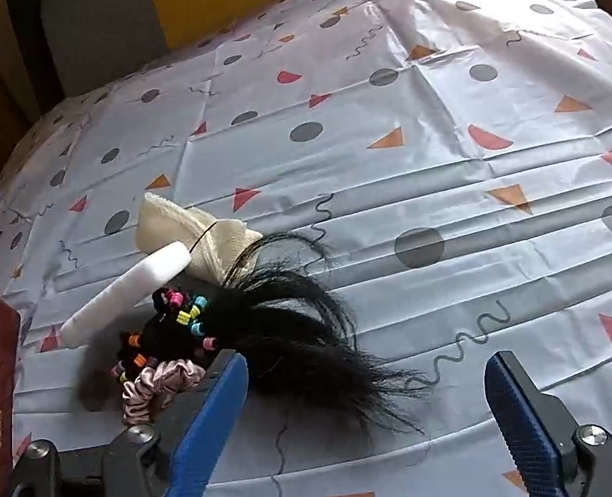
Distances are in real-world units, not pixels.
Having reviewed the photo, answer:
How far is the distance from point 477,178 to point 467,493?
0.199 meters

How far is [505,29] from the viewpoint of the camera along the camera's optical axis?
310 mm

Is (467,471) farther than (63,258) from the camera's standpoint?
No

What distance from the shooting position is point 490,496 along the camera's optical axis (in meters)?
0.132

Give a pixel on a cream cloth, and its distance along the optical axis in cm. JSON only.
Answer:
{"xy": [195, 229], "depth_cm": 26.4}

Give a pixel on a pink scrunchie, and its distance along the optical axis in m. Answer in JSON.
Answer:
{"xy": [156, 388], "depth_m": 0.187}

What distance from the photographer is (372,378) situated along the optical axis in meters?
0.170

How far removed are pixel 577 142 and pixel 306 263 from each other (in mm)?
226

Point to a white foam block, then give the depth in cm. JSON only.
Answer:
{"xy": [125, 292], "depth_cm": 20.6}

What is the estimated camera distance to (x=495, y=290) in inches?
7.64

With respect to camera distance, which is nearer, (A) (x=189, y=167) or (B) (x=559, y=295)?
(B) (x=559, y=295)

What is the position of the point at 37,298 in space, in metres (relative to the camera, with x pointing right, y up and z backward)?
(-0.270, -0.047, -0.317)

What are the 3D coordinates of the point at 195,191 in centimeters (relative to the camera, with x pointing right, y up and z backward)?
(-9.8, 5.0, -33.1)

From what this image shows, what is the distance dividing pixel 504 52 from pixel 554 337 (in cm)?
28.6

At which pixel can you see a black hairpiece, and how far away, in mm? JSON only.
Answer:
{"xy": [304, 333], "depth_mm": 184}

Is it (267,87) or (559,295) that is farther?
(267,87)

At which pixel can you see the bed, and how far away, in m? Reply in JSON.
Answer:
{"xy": [494, 163], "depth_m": 0.250}

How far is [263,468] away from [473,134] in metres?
0.271

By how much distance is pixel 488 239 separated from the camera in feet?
0.703

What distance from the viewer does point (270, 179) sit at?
1.017 feet

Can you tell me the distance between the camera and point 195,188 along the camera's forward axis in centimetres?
33.5

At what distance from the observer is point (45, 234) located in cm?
38.6
